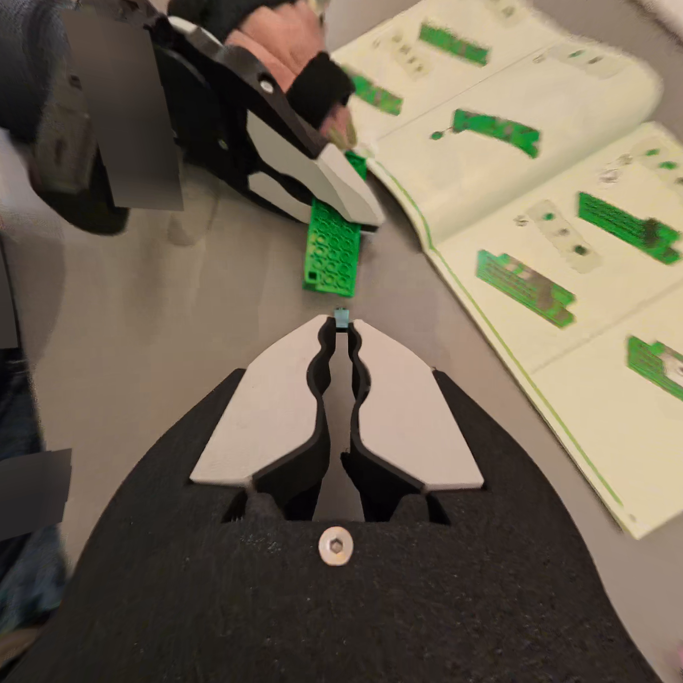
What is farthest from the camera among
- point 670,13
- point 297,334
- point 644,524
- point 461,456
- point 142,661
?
point 670,13

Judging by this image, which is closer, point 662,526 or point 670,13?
point 662,526

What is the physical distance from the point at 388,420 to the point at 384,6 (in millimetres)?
354

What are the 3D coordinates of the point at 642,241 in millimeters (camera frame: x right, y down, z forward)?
(190, -63, 188)

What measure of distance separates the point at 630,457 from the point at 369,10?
0.386 metres

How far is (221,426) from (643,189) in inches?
11.17

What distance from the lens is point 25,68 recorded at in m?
0.207

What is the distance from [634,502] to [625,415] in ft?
0.152

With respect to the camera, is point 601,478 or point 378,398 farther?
point 601,478

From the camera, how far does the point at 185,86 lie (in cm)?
14.7

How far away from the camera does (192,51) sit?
133 mm

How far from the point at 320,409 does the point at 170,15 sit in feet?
0.686

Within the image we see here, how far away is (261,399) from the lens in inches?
3.27

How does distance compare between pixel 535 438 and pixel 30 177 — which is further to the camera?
pixel 535 438

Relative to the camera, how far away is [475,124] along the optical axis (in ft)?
0.677

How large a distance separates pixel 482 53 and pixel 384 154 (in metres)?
0.118

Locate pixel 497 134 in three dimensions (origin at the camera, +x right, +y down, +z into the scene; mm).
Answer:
(104, -138, 198)

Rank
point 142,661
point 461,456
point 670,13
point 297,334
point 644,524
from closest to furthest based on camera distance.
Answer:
point 142,661
point 461,456
point 297,334
point 644,524
point 670,13

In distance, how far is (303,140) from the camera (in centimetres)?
14.8

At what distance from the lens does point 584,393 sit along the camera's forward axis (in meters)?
0.175

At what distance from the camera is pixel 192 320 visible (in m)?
0.216

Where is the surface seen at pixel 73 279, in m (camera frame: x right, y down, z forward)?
(-0.215, -0.050, 0.234)

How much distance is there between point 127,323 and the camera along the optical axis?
8.71 inches
